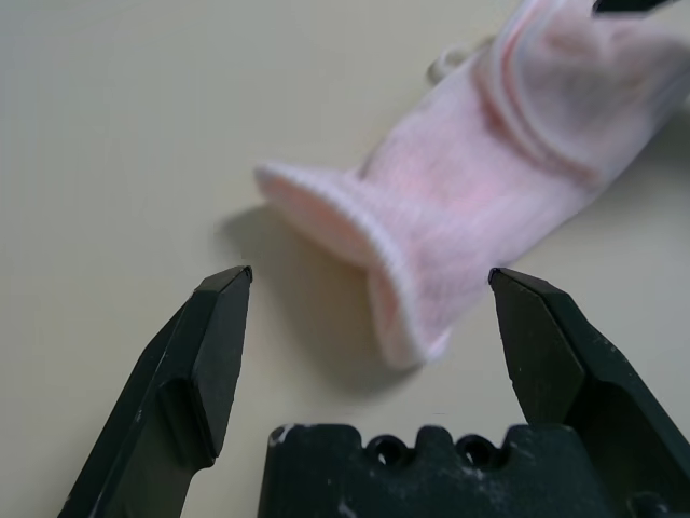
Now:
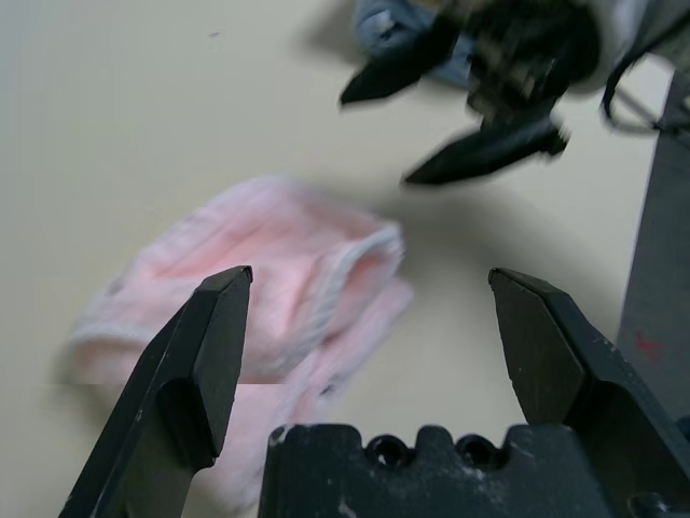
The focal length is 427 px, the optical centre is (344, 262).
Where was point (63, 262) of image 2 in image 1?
[340, 80]
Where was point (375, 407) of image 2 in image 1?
[642, 235]
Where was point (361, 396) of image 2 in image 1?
[627, 223]
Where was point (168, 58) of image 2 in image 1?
out of view
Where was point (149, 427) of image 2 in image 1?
on the gripper
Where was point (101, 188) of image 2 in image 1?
[369, 31]
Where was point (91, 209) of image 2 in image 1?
[361, 46]
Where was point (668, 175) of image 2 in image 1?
out of view
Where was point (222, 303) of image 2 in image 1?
on the gripper
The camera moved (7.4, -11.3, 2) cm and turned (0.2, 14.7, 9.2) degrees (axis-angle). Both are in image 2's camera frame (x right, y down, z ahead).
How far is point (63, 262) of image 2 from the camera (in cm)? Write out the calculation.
In image 1: (340, 80)
Lens distortion: small
Without the rotation = (340, 80) rotated by (-0.2, -14.7, -9.2) degrees = (197, 86)
Shift in y = 86 - 262 = -176 px
Pixels from centre = 86 - 262 = -176 px
Depth = (focal length * move down - pixels from centre * move ahead) / shift = (427 * (-11.3) - (-176) * 2) / (-176) = (-4825.1 - (-352)) / (-176) = -4473.1 / (-176) = 25.4 cm
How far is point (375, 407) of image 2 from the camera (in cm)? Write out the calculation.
In image 1: (642, 235)
Lens distortion: small
Without the rotation = (642, 235) rotated by (-0.2, -14.7, -9.2) degrees = (495, 206)
Shift in y = 206 - 407 = -201 px
Pixels from centre = 206 - 262 = -56 px
Depth = (focal length * move down - pixels from centre * move ahead) / shift = (427 * (-11.3) - (-56) * 2) / (-201) = (-4825.1 - (-112)) / (-201) = -4713.1 / (-201) = 23.4 cm
